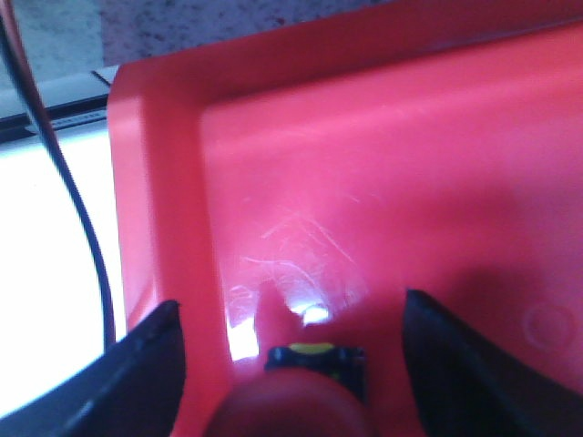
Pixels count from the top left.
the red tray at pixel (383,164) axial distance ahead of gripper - 2.7 inches
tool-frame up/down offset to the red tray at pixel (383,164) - 1.0 inches up
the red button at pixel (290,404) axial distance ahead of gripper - 0.3 inches
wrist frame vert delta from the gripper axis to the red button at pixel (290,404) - 1.2 inches down
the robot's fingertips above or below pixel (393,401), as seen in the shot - above
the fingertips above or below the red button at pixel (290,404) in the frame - above
